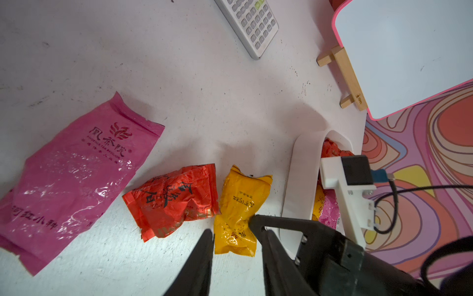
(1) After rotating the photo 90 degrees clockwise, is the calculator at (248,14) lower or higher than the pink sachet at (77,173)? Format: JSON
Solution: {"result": "lower"}
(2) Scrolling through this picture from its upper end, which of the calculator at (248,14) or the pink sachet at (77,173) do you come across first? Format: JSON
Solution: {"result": "the calculator"}
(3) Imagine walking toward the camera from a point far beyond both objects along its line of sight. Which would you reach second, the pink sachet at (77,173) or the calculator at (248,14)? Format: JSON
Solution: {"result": "the pink sachet"}
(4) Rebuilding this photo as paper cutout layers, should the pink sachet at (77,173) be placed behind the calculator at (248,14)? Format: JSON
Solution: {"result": "no"}
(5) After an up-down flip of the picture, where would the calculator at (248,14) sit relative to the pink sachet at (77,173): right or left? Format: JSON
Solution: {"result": "right"}
